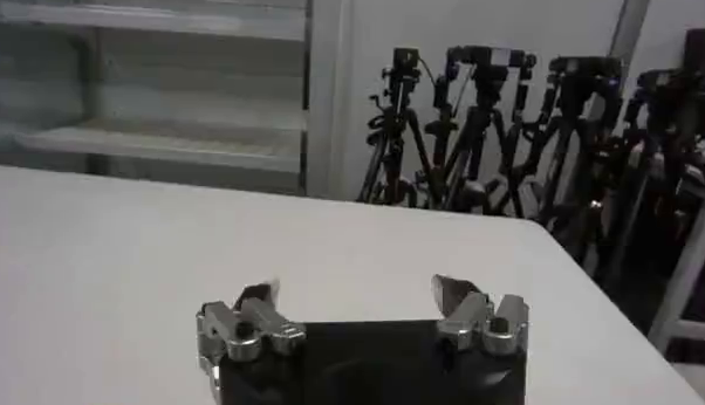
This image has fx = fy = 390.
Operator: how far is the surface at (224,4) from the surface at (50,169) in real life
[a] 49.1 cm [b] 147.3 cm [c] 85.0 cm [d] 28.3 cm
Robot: [c] 85.0 cm
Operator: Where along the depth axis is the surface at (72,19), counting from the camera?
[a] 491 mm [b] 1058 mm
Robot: [b] 1058 mm
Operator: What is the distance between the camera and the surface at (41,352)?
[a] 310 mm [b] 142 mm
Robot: [a] 310 mm
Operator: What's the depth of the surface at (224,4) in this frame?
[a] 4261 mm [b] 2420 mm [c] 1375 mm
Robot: [c] 1375 mm
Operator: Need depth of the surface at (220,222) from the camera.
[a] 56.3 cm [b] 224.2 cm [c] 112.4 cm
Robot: [a] 56.3 cm
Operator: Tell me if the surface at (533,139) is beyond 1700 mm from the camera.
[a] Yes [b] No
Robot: [b] No
